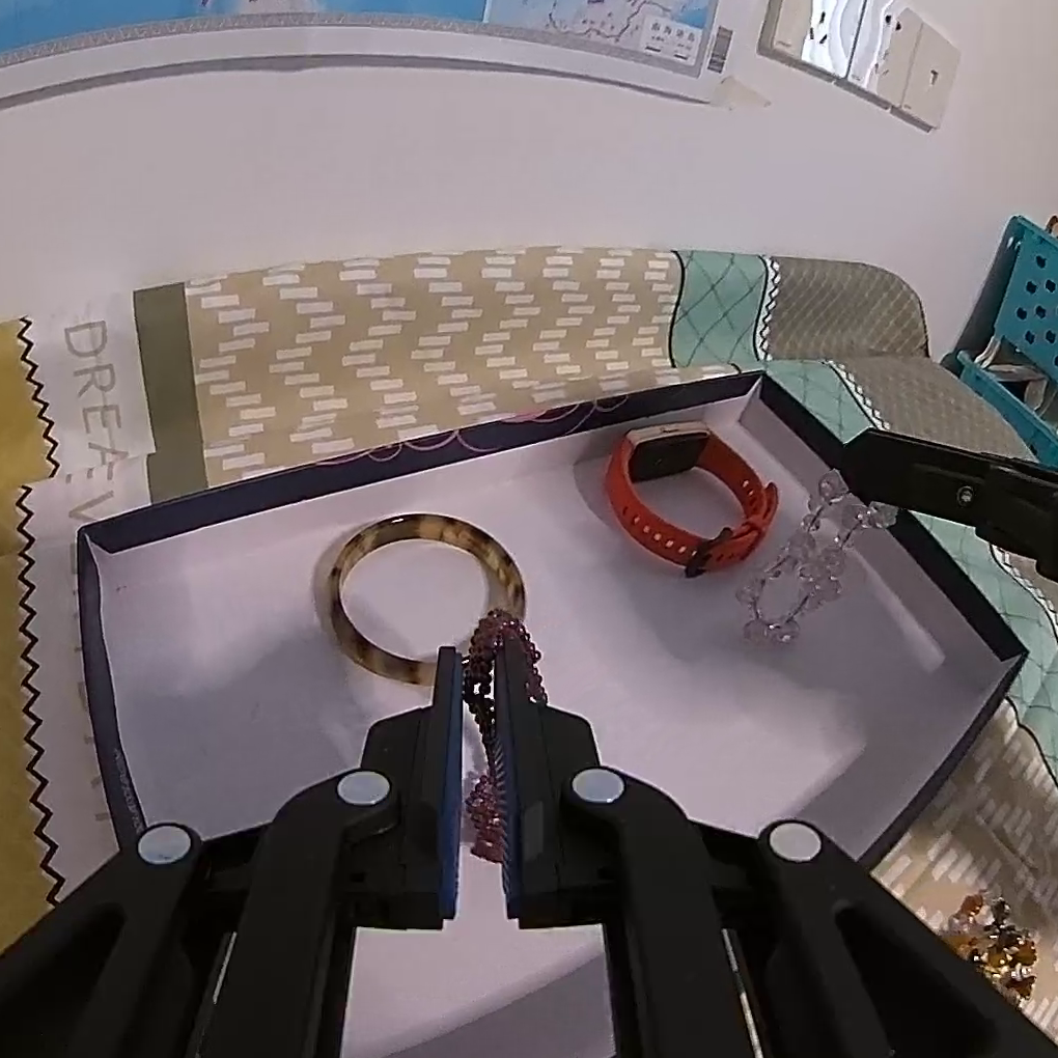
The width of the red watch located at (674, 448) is 6.6 cm.
